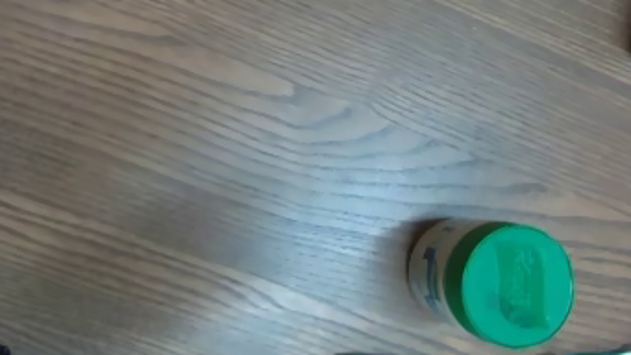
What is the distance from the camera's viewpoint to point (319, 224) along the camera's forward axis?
0.38 m

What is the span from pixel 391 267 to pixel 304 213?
67 mm

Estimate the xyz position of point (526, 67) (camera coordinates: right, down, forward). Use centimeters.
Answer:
(14.6, -7.6, 41.4)

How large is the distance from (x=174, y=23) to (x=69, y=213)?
0.13m

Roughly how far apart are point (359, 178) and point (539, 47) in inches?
6.26

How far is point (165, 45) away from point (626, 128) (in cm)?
32.3

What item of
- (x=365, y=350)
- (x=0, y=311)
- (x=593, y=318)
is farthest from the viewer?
(x=593, y=318)

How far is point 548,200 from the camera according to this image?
0.41 meters

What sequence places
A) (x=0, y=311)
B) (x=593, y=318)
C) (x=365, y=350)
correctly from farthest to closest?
(x=593, y=318) → (x=365, y=350) → (x=0, y=311)

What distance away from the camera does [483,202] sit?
1.326ft

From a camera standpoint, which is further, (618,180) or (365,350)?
(618,180)

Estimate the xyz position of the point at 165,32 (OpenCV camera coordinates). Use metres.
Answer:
(-0.093, -0.090, 0.371)

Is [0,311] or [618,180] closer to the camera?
[0,311]

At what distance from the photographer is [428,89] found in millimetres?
401

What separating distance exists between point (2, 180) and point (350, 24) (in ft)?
0.77

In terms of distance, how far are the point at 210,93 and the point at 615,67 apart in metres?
0.29

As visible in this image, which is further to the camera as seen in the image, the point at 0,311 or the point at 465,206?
the point at 465,206

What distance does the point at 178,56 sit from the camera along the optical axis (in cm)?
37.2

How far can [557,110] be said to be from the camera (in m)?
0.42

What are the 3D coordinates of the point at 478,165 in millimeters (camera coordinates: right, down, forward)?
(110, -8, 405)

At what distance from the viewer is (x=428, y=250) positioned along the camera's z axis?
362 millimetres

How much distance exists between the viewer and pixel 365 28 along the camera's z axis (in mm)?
395

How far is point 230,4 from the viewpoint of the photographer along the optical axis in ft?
1.24
